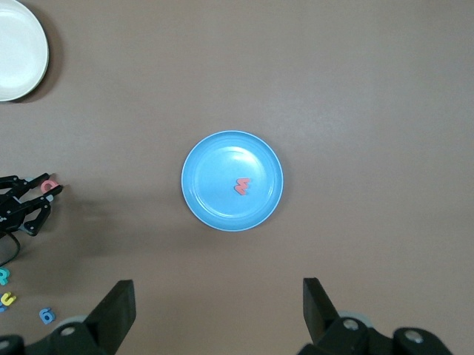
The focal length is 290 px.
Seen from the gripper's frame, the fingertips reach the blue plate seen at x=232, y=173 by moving 0.3 cm right, 2.3 cm up and 41.1 cm forward.
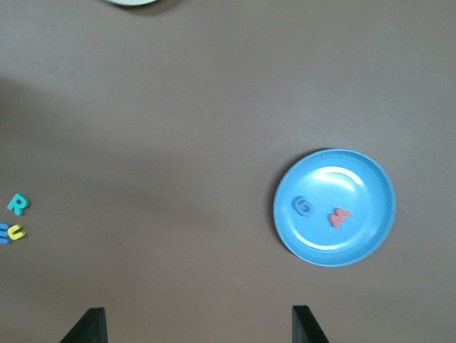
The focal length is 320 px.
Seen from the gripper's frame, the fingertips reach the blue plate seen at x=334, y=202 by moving 20.6 cm right, 0.5 cm up and 36.8 cm forward.
